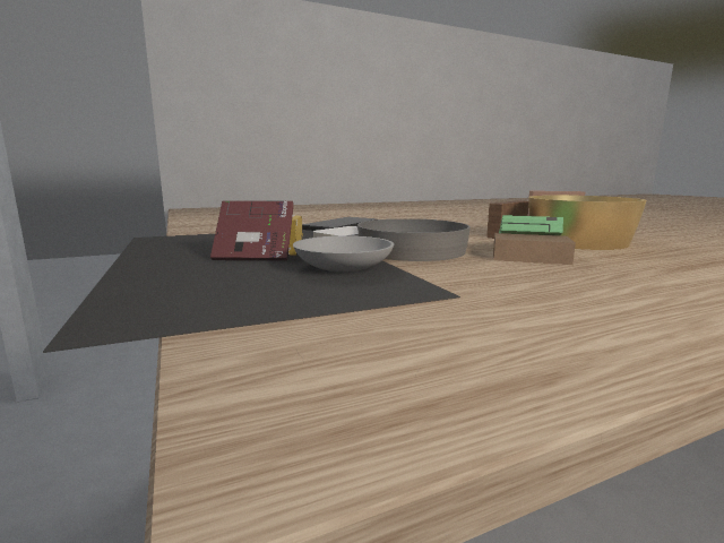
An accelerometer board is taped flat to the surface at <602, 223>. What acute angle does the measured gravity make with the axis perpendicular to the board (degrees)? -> approx. 80°
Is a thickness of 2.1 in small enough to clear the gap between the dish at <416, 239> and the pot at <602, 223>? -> yes
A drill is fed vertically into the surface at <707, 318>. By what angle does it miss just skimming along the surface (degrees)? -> approx. 90°
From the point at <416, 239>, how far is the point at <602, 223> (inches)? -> approx. 9.9 in
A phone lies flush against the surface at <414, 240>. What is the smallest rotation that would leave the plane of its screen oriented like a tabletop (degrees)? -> approx. 86°
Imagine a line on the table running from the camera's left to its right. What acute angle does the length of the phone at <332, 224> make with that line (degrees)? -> approx. 59°
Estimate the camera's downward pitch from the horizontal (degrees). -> approx. 14°
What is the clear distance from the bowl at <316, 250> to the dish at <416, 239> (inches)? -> approx. 0.2 in
